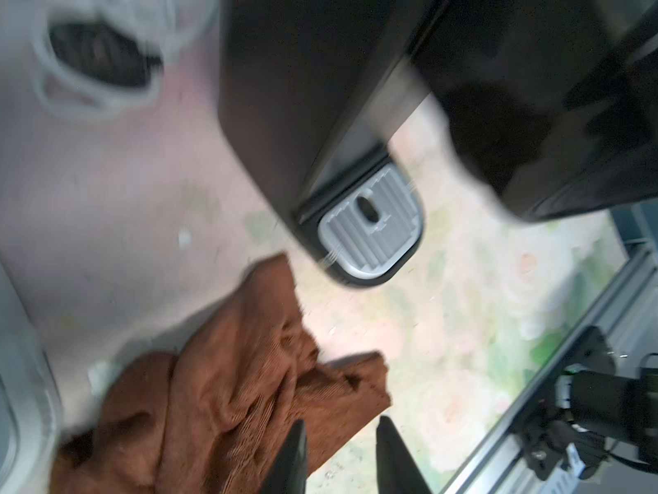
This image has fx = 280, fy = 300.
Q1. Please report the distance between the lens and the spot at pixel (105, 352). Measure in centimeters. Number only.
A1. 18.1

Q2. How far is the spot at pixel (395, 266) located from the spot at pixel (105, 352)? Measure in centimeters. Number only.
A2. 21.4

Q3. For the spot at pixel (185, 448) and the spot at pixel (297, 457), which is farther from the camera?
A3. spot at pixel (185, 448)

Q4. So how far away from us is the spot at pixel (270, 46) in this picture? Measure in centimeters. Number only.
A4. 13.3

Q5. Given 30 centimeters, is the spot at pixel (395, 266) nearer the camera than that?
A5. yep

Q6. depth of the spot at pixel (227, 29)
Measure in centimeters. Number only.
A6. 15.4

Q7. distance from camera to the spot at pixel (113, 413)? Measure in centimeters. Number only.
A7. 16.6

